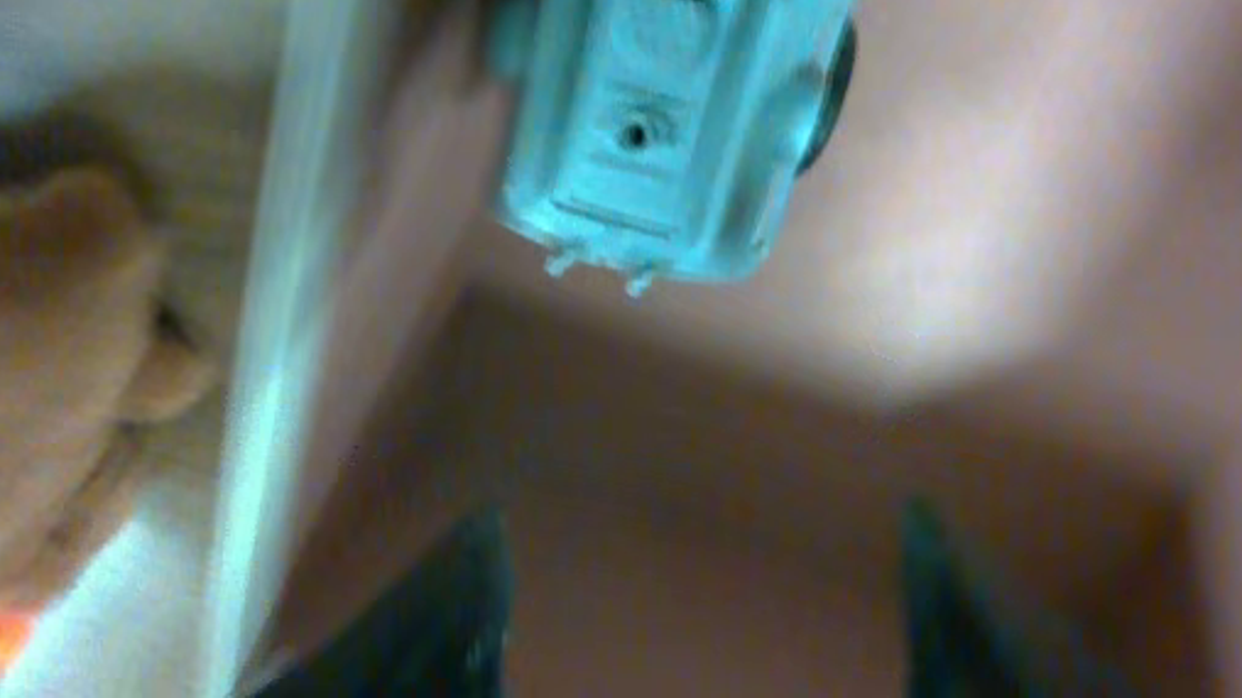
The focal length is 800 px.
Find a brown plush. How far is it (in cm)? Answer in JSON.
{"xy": [50, 366], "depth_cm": 16.9}
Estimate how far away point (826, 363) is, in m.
0.20
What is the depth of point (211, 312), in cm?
20.7
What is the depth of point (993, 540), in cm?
20.8
